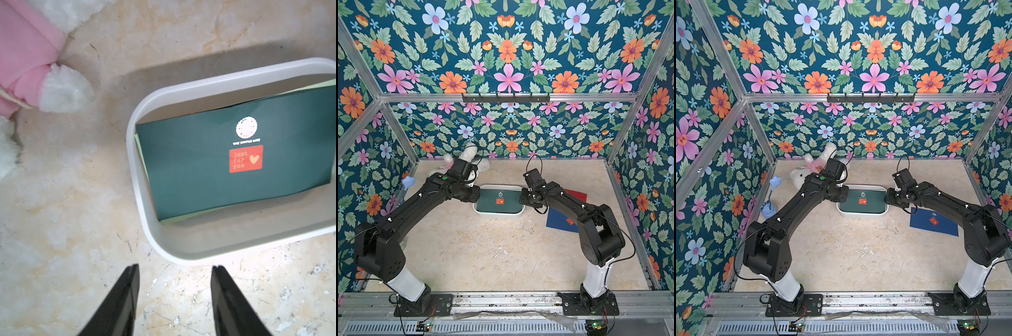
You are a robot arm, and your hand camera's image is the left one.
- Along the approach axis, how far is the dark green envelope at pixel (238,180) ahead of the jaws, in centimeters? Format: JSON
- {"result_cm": 12.1}
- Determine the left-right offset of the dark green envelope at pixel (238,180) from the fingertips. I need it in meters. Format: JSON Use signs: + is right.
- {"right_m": 0.067}
